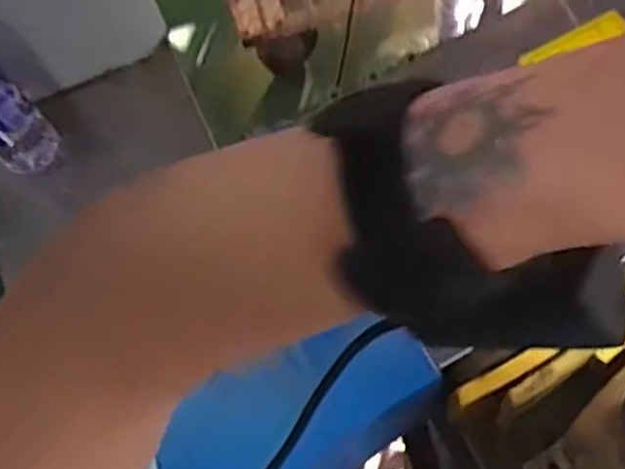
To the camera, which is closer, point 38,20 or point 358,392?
point 358,392

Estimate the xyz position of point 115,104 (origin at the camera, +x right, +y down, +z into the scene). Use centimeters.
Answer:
(-20.1, -13.4, 79.3)

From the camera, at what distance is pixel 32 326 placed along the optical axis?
25.7 cm

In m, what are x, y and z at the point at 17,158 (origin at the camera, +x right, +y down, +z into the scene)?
(-0.278, -0.073, 0.748)

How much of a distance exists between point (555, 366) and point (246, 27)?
1072 mm

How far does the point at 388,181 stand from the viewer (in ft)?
0.624

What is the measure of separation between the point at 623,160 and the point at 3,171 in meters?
0.704

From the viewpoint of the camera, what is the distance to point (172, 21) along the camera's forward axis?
1.449m

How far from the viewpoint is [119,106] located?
79.9cm

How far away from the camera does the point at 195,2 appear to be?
1.471 m

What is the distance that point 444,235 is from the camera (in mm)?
182

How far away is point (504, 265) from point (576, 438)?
27.3 cm

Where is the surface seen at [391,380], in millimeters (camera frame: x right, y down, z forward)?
(43, 78, 404)

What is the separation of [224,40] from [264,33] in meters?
0.215

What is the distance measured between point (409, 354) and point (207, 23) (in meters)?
1.254

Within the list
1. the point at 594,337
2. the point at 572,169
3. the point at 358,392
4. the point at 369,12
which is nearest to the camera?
the point at 572,169

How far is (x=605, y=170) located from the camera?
15.6cm

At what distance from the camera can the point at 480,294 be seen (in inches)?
7.77

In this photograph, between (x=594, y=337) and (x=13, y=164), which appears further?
(x=13, y=164)

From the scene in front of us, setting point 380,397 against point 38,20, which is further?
point 38,20

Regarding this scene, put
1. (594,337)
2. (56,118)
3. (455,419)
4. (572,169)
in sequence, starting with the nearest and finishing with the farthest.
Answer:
(572,169) < (594,337) < (455,419) < (56,118)

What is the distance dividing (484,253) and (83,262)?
5.55 inches

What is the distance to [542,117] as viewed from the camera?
16.6 centimetres
